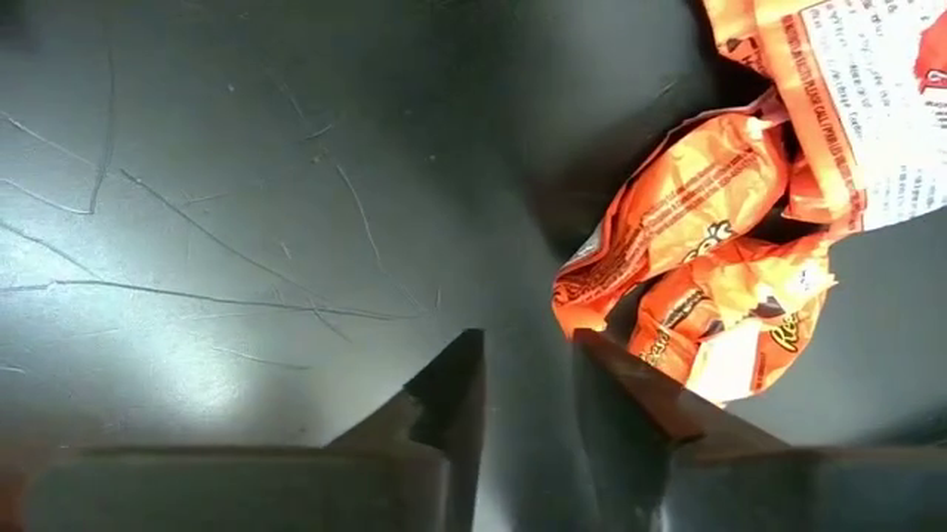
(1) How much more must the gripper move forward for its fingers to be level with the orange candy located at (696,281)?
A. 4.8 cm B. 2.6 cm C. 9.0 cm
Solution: B.
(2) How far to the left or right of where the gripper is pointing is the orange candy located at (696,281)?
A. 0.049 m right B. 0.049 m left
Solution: A.
